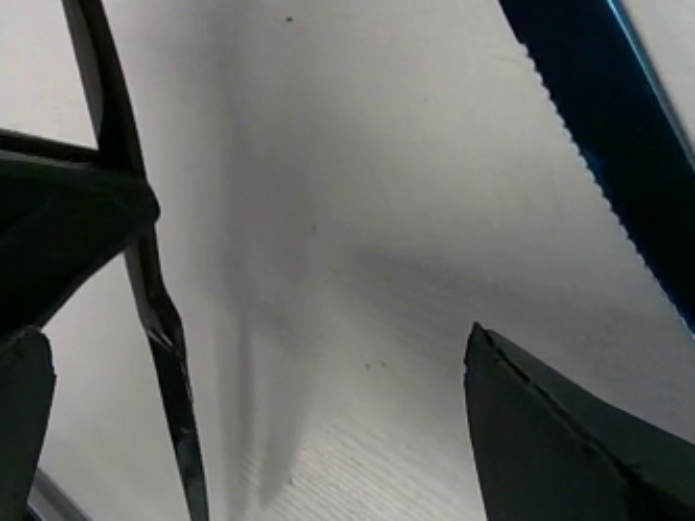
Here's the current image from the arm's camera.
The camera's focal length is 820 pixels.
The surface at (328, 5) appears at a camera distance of 19.5 cm.
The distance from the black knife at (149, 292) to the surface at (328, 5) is 9.5 cm.
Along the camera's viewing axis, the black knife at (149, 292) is 23.1 cm out.
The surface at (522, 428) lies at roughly 11.5 cm from the camera.
